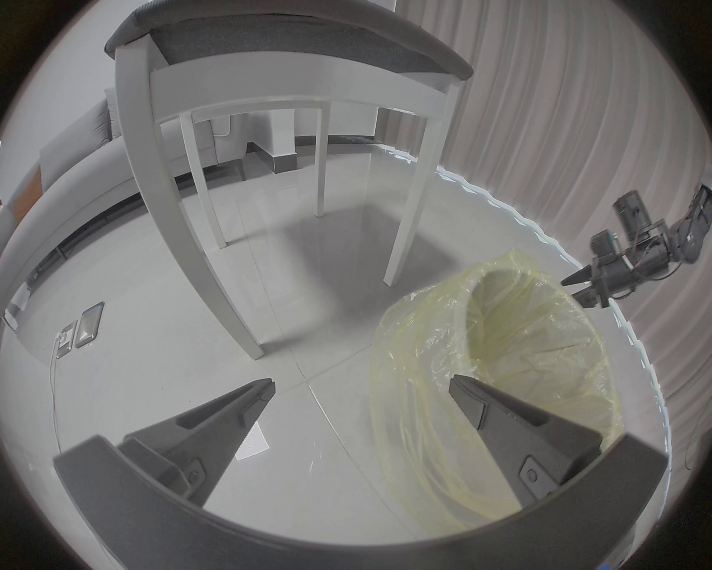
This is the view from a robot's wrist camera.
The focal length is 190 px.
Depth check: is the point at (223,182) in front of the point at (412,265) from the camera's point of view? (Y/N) N
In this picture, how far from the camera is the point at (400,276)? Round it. ~49 centimetres
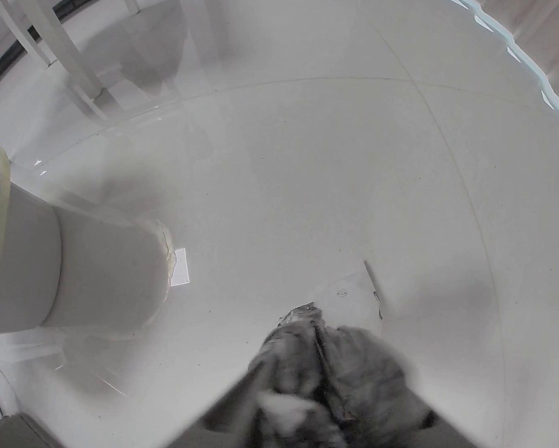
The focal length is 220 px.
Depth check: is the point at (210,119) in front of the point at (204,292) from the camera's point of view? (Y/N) N
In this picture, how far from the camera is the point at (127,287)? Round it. ~21 centimetres
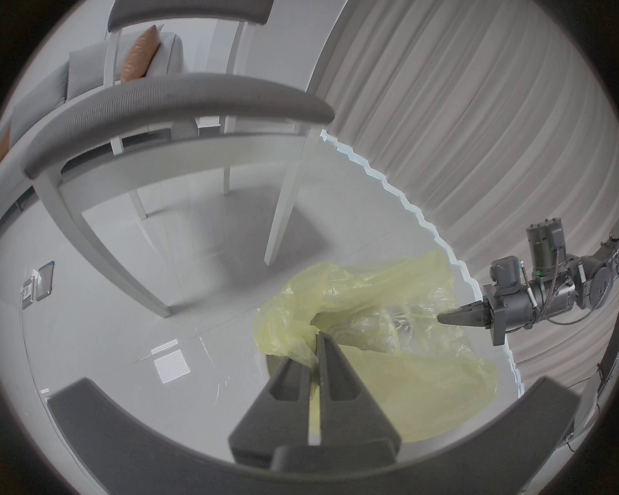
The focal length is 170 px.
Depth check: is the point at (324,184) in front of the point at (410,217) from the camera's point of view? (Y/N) Y
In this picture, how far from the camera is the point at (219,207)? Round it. ~58 centimetres
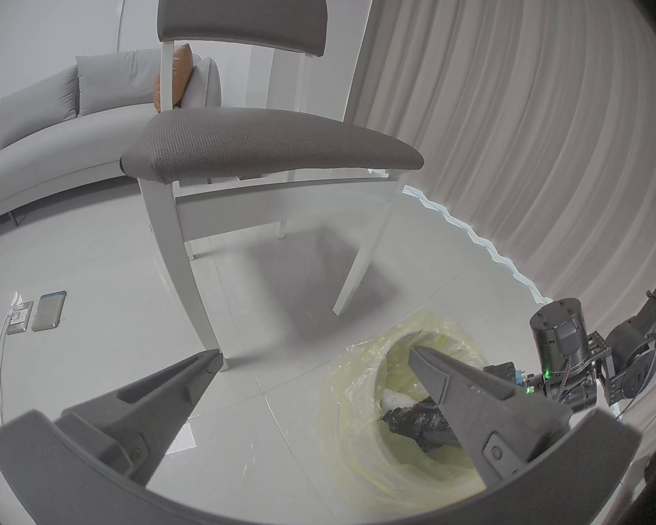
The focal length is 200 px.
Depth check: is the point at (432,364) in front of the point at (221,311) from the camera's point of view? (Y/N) Y
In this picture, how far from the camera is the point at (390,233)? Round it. ~98 centimetres
